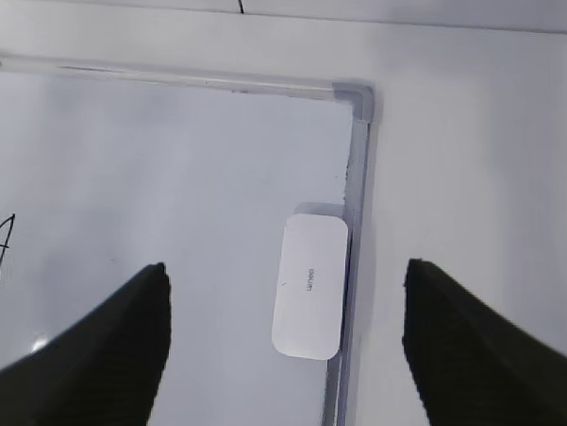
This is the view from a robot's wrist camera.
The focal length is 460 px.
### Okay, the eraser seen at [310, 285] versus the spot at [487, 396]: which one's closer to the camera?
spot at [487, 396]

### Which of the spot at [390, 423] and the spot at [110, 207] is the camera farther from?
spot at [110, 207]

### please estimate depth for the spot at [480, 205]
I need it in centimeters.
46.6

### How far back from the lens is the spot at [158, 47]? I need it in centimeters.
55.0

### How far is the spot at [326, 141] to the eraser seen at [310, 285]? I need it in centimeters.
16.2

